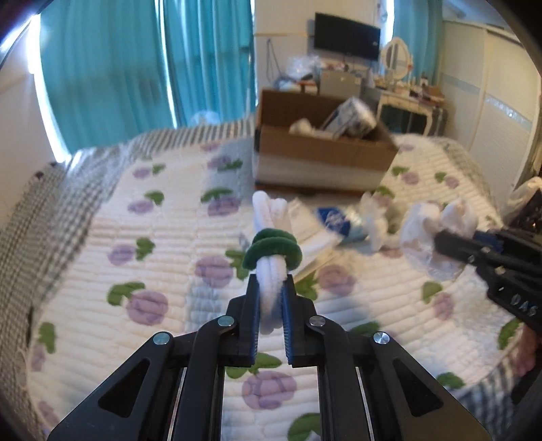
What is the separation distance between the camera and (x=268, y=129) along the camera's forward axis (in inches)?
9.37

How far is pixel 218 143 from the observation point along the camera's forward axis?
421 millimetres

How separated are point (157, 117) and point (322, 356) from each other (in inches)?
80.96

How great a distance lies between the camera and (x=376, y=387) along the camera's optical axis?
4.6 centimetres

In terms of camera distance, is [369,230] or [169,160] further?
[169,160]

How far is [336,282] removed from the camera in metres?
0.22

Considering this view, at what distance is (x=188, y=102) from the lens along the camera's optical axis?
5.841ft

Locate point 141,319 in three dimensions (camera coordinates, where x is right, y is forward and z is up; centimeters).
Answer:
(-12.9, 16.9, -9.2)

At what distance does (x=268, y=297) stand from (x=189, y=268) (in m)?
0.16

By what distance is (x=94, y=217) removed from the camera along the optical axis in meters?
0.25

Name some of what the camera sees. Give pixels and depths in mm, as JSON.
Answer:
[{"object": "cloth", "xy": [426, 233], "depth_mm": 123}]

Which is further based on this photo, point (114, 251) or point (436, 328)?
point (114, 251)

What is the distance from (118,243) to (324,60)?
2.17m

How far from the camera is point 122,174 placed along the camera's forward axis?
34.6 cm

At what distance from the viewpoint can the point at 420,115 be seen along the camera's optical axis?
1624mm

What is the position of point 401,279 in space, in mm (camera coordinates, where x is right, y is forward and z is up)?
(167, 219, -64)

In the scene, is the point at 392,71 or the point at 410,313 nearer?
the point at 410,313

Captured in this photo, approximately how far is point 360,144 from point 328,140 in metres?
0.05
